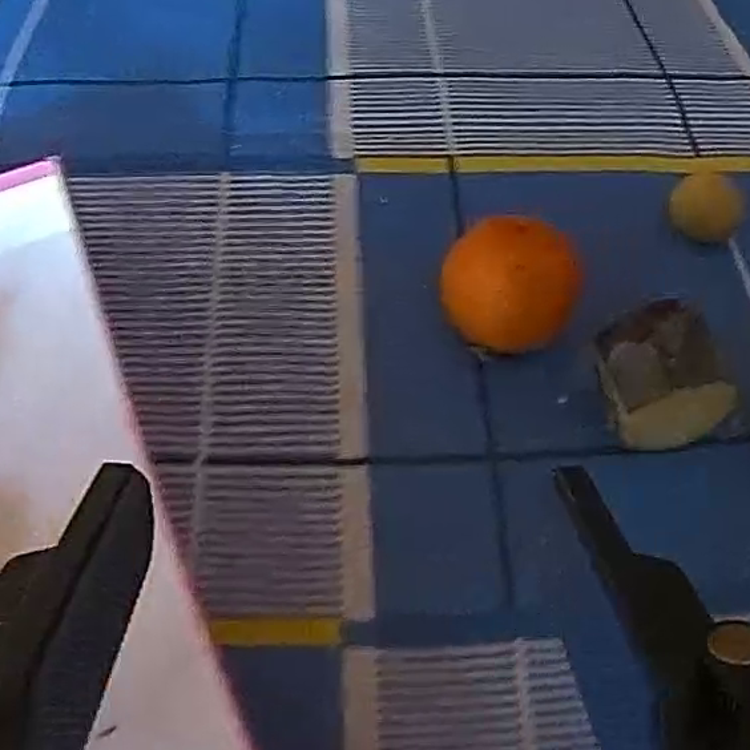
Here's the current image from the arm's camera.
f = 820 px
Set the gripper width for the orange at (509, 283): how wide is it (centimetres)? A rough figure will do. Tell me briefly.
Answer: The breadth of the orange at (509, 283) is about 4 cm.
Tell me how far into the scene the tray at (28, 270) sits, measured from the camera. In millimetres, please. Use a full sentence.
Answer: Along the camera's viewing axis, the tray at (28, 270) is 245 mm out.
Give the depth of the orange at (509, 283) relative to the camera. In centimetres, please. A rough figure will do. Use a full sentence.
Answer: The distance between the lens and the orange at (509, 283) is 22 cm.
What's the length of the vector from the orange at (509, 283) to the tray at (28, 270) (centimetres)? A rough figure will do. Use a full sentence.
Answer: The segment joining the orange at (509, 283) and the tray at (28, 270) has a length of 15 cm.
